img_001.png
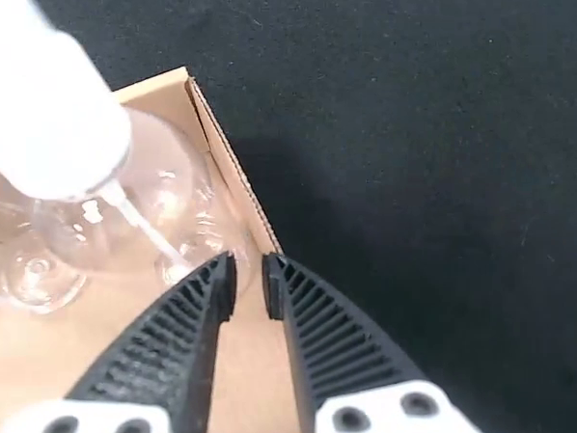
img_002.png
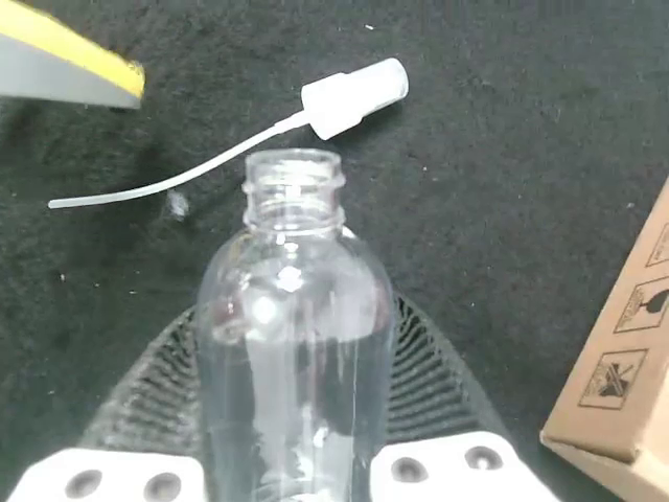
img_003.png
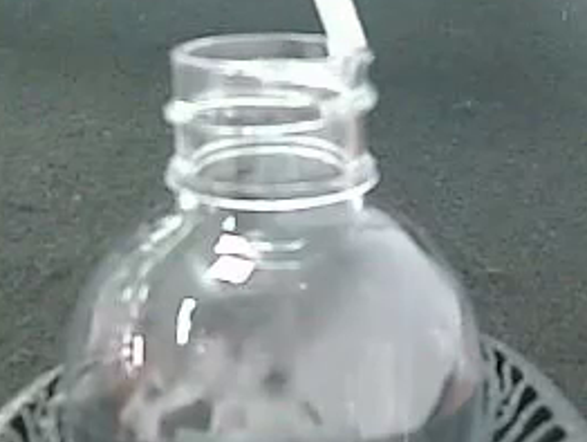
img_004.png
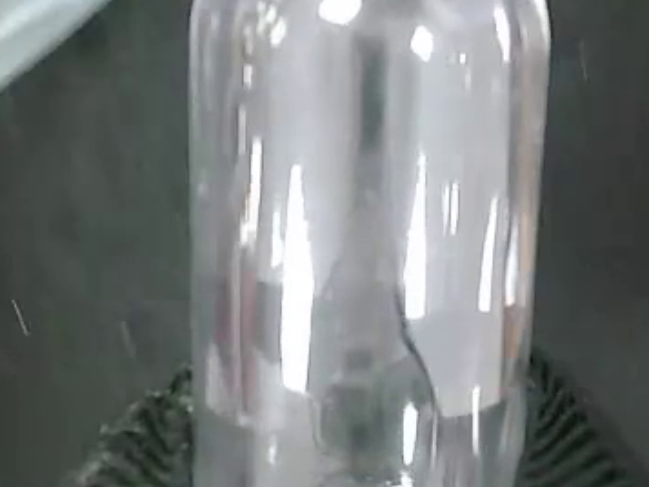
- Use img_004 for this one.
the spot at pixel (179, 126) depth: 19.6 cm
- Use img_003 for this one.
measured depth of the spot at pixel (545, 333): 29.0 cm
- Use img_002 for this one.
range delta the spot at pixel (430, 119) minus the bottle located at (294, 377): 11.4 cm
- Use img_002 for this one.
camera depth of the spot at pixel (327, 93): 19.4 cm
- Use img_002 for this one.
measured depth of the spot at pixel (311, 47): 21.5 cm
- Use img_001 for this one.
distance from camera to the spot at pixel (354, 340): 9.6 cm
